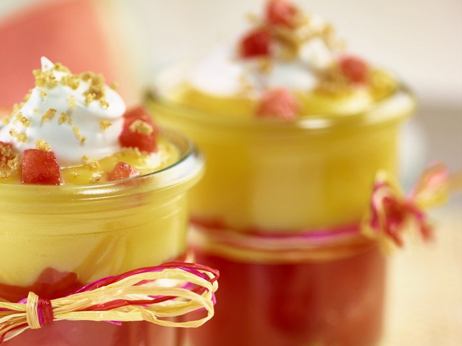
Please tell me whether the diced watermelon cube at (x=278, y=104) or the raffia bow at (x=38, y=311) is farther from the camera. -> The diced watermelon cube
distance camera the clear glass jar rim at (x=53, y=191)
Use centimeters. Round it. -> Roughly 33 cm
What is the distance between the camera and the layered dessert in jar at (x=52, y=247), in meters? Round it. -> Roughly 0.34 m
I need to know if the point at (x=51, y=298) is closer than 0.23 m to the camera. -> Nope
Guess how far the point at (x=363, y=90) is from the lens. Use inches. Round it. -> Roughly 16 in
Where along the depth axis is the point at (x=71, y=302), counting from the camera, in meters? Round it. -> Roughly 0.33 m
